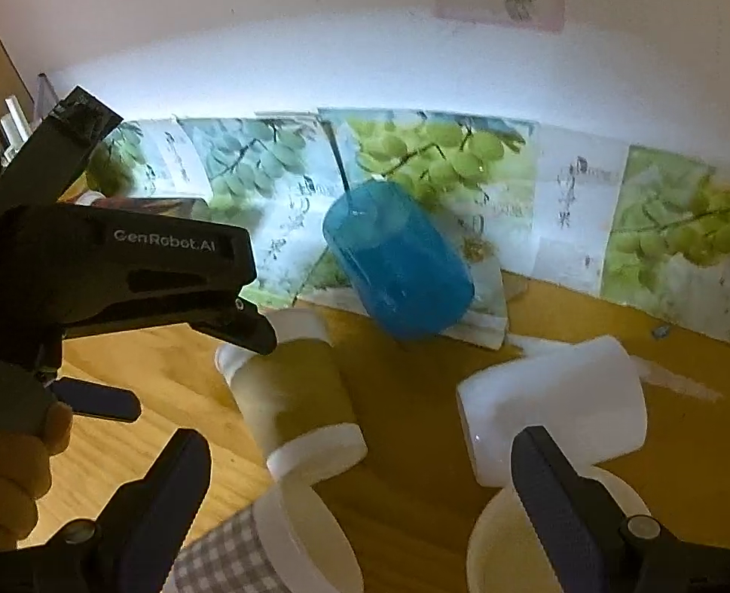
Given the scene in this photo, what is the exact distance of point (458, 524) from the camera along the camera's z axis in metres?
0.226

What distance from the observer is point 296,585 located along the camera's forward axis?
0.167m

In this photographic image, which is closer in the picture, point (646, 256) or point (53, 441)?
point (53, 441)

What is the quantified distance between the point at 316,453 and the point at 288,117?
0.241 metres

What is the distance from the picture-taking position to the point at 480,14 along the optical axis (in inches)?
8.68

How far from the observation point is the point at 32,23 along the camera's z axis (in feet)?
1.104

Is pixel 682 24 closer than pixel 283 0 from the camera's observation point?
Yes

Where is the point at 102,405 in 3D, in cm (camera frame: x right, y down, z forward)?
(-14.0, 5.7, 21.5)

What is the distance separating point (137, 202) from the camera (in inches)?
14.13

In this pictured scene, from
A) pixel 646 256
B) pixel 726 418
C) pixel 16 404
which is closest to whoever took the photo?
pixel 16 404

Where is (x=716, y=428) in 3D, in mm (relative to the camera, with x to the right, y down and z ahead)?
(219, 80, 221)

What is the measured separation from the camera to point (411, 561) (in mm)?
218

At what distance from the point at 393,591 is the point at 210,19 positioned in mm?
390

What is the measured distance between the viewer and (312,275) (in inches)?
14.09

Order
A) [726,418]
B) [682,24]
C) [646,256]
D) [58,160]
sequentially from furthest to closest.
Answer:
[646,256]
[726,418]
[682,24]
[58,160]

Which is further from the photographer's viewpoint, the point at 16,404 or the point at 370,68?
the point at 370,68

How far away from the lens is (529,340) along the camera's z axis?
0.289m

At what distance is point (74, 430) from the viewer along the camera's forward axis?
0.308m

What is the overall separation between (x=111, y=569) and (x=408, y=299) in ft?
0.751

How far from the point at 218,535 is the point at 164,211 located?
10.32 inches

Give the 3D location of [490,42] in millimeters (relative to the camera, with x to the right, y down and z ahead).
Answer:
(71, -146, 232)

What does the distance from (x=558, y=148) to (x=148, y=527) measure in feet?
0.946

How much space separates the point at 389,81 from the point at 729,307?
0.953ft
